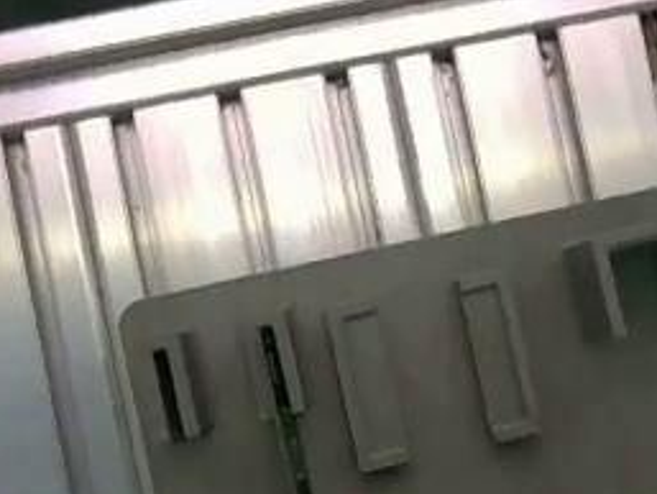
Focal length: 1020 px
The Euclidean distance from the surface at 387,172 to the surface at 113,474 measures 14.7 cm.
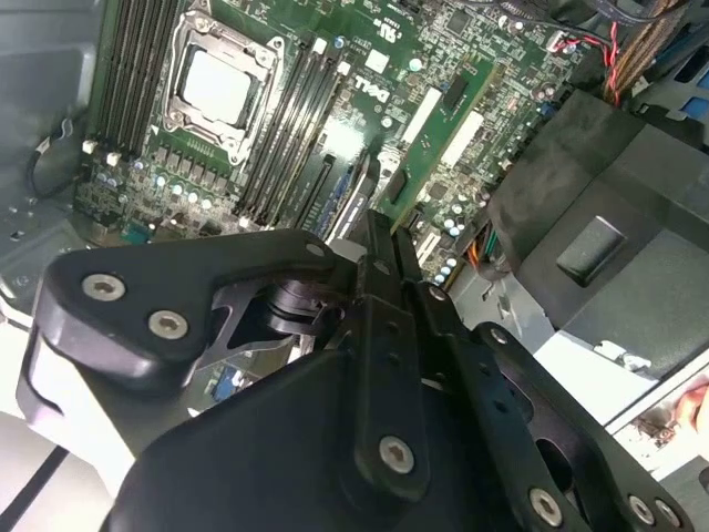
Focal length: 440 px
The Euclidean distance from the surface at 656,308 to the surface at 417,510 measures 19.9 cm.
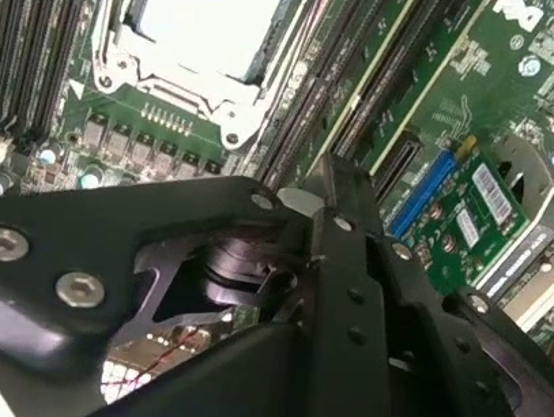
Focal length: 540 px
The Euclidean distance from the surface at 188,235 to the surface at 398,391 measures 4.6 cm.
